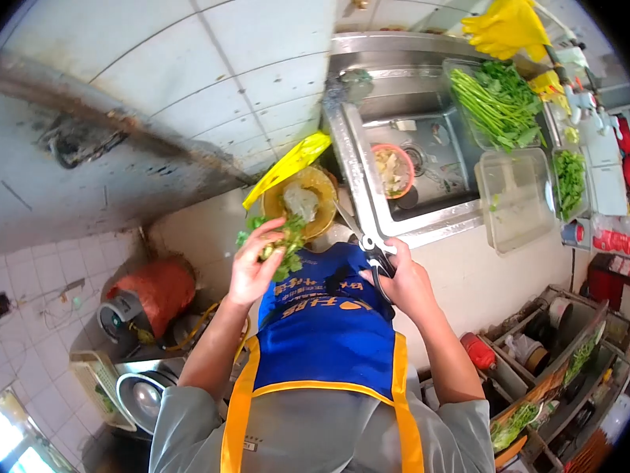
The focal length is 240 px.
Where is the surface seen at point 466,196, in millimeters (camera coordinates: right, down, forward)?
(550, -150, 747)

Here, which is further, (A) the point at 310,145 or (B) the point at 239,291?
(A) the point at 310,145

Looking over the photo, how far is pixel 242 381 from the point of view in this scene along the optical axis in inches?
9.60

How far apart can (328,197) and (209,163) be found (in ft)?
1.57

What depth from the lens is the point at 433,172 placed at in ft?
2.36

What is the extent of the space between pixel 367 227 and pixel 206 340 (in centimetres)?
39.7

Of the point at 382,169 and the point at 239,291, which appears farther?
the point at 382,169

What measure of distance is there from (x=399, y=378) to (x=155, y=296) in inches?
38.33

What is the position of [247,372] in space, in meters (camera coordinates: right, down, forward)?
(-0.088, 0.180, 0.276)

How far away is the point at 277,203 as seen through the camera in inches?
41.80

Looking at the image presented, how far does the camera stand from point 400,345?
1.117ft

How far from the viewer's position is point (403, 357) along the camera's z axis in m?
0.31

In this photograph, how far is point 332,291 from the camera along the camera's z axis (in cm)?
49.5

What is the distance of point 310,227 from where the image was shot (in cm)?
99.9

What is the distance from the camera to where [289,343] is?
0.32 meters

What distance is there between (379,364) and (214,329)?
0.26 meters

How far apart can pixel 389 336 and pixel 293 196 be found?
28.80 inches

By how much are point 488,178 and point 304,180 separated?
2.195 feet

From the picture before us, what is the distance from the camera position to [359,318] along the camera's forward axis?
0.38 metres

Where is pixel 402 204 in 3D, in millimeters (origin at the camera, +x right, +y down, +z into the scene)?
(272, -101, 715)
